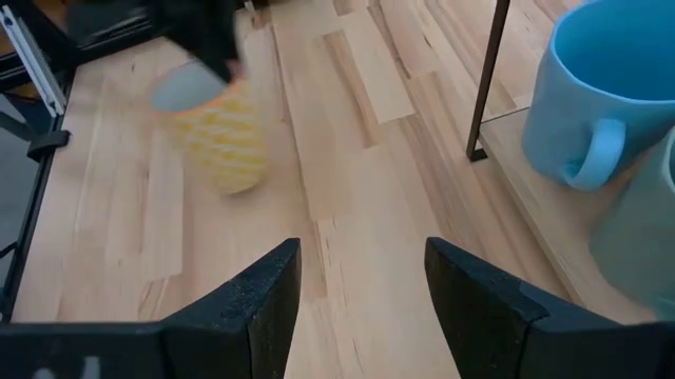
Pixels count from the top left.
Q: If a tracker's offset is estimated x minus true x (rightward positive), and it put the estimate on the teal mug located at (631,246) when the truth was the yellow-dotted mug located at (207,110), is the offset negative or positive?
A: positive
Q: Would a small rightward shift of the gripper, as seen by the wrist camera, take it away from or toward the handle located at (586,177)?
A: toward
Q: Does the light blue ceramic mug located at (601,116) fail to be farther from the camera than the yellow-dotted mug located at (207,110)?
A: yes
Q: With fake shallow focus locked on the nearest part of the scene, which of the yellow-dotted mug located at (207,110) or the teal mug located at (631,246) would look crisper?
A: the teal mug
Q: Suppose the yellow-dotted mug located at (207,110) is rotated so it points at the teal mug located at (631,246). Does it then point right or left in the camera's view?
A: right
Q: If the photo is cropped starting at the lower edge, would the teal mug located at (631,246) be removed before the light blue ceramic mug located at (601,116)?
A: yes
